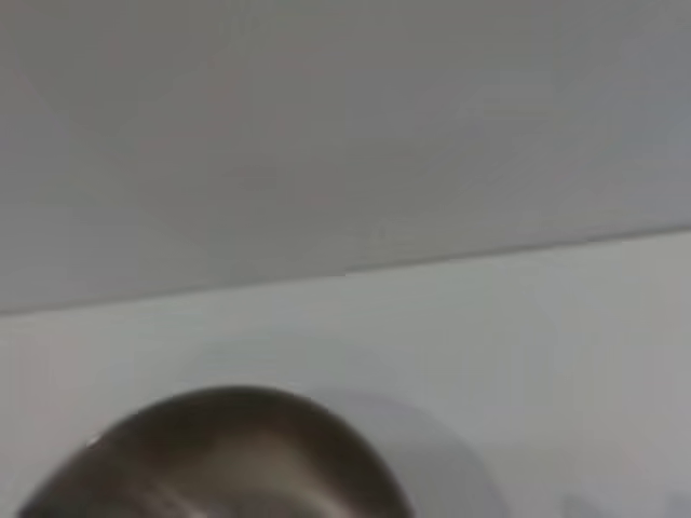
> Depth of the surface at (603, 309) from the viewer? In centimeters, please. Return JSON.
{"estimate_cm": 39.6}
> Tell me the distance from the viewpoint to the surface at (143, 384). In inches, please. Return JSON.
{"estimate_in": 17.8}
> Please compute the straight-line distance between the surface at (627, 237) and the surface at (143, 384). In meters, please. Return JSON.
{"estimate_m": 0.336}
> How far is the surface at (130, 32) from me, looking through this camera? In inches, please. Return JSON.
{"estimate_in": 12.0}
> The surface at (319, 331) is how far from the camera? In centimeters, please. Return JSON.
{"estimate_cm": 44.1}
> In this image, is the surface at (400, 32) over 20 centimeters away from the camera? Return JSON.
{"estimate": true}
